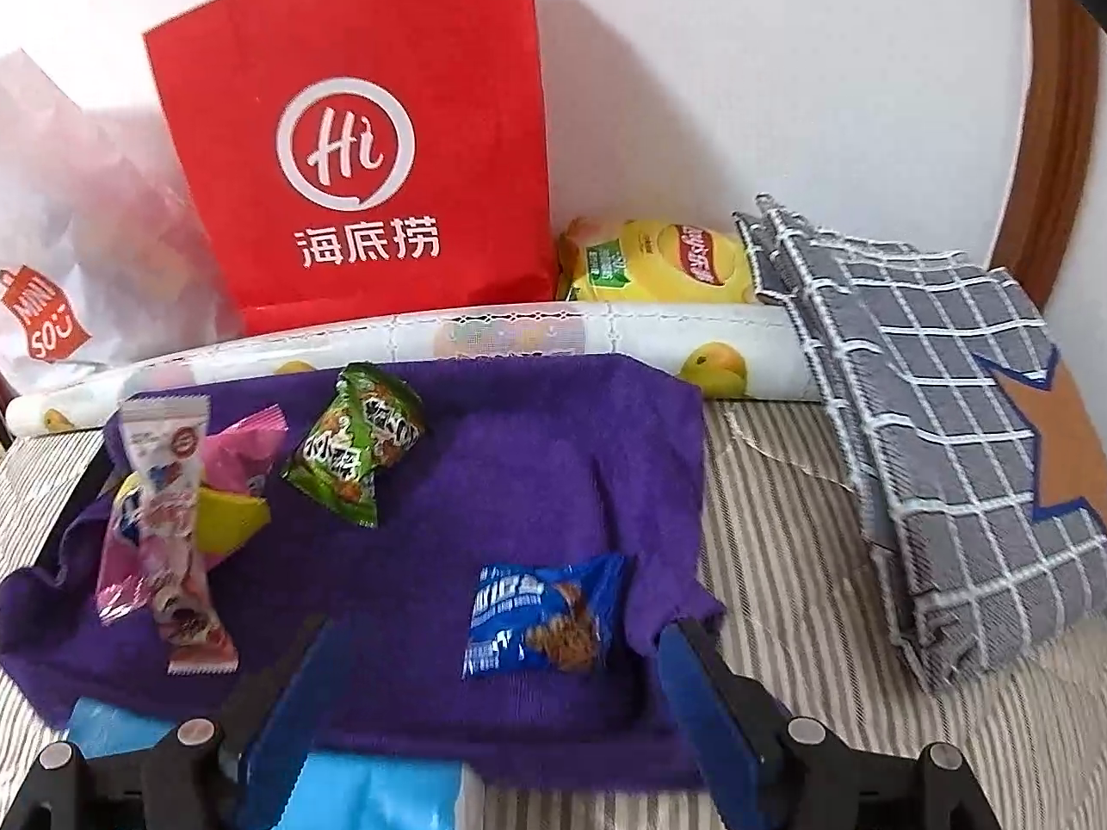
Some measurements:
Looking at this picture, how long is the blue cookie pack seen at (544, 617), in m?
close to 0.059m
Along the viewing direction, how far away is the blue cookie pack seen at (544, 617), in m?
Close to 0.195m.
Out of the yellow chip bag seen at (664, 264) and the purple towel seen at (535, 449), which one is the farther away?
That would be the yellow chip bag.
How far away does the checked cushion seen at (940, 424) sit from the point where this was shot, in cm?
The depth is 21.8cm.
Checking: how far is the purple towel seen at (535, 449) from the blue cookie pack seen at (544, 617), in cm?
10.5cm
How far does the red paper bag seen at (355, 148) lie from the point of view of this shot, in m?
About 0.241m.
